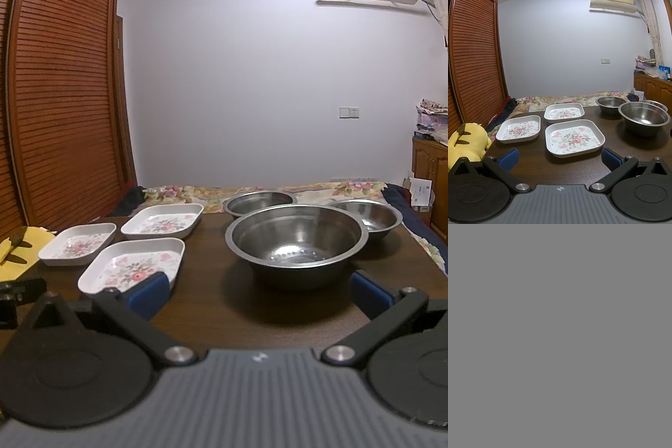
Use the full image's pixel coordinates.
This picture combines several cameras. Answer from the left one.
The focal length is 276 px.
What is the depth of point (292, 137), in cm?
212.6
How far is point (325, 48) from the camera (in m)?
1.861
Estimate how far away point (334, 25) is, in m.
1.780
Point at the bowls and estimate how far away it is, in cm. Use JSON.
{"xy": [299, 240], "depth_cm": 38.5}
